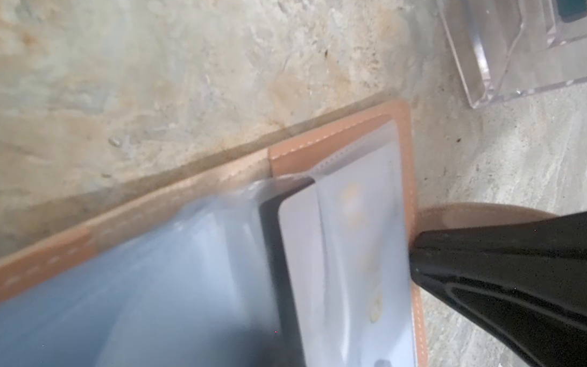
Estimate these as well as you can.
How far into the scene is the spot at 252,245, counting from the camera (cm)? Tell me briefly. Answer: 8.9 cm from the camera.
I need to know which of the spot at 500,333 and the spot at 578,189 is farther from the camera. Tell me briefly. Answer: Looks like the spot at 578,189.
Work out how far the spot at 464,77 is from the camera's viewpoint. Report lengths in cm. Tell me briefly. Answer: About 14.5 cm from the camera.
Check whether the spot at 485,85 lies at a greater depth than the spot at 439,287. Return a boolean. Answer: True
Give the depth of the spot at 413,344 relative to the camera. Report lengths in cm. Answer in a sentence. Answer: It's roughly 14.8 cm from the lens.
If you measured straight from the spot at 413,344 to the spot at 485,85 with a ruler, what would you get (cm)? Tell me briefly. Answer: Roughly 10.4 cm.
How far is the spot at 500,333 located from the spot at 578,189 (cm)? Tell me briefly. Answer: About 22.1 cm, straight-line.
